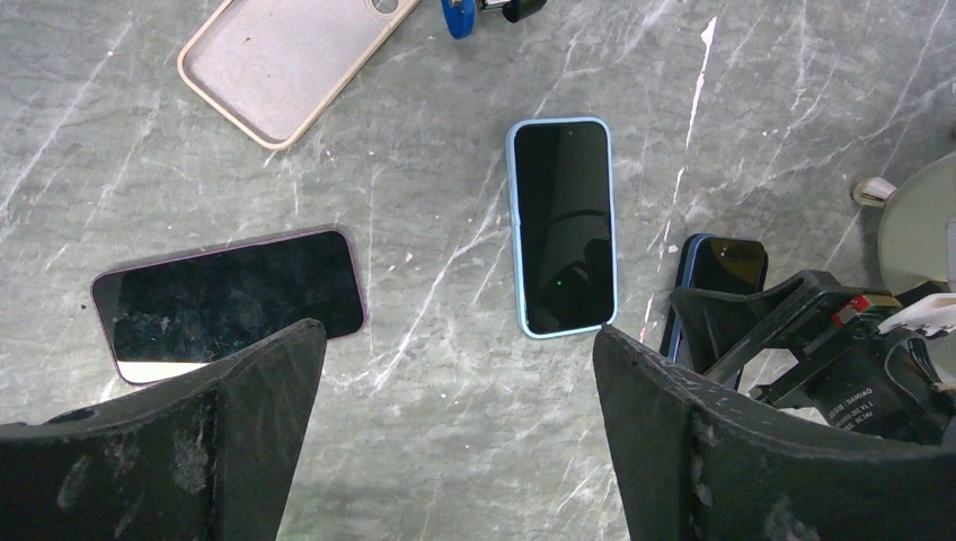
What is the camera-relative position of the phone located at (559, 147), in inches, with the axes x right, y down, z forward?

2.2, -3.4, 13.1

